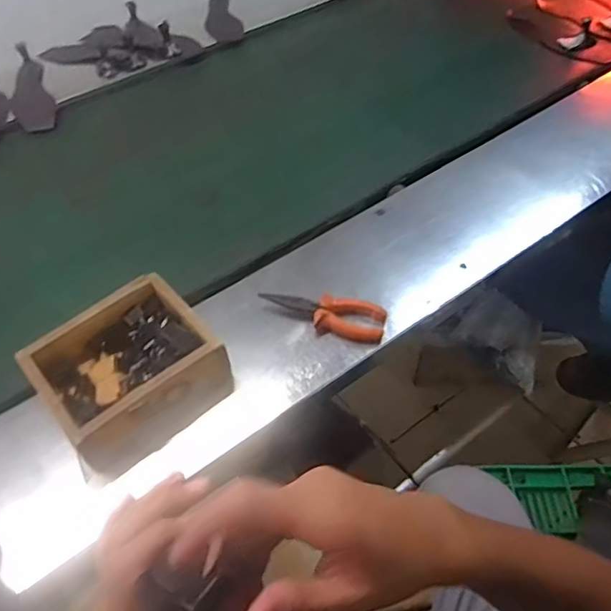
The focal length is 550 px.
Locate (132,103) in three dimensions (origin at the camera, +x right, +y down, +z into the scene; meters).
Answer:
(-0.332, -0.385, 1.046)

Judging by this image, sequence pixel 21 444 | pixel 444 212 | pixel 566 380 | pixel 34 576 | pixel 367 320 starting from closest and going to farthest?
pixel 34 576, pixel 21 444, pixel 367 320, pixel 444 212, pixel 566 380

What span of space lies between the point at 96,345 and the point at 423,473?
3.587 ft

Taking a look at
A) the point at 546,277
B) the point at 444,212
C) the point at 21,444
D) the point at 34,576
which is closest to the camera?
the point at 34,576

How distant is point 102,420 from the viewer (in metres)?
0.53

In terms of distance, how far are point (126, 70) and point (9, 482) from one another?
0.83m

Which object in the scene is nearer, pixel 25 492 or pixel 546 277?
pixel 25 492

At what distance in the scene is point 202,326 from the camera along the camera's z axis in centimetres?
60.9

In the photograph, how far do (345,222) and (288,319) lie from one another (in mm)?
194

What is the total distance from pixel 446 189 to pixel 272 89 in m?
0.57

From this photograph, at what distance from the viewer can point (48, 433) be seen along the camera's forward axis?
58.6cm

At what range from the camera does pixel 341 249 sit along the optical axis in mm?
780

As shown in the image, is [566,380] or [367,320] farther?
[566,380]

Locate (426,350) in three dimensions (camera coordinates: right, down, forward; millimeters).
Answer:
(307, 117, 1394)

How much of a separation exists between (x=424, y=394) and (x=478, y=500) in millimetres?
939

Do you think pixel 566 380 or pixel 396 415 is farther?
pixel 396 415

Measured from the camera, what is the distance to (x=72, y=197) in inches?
34.02

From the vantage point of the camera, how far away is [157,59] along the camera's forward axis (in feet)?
3.61

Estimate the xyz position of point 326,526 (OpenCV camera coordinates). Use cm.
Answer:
(1.0, 10.4, 25.3)

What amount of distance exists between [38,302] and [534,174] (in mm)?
749

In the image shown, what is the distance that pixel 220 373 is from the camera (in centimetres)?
60.0

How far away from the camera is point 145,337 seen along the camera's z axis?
618mm

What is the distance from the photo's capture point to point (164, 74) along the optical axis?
109.0 centimetres
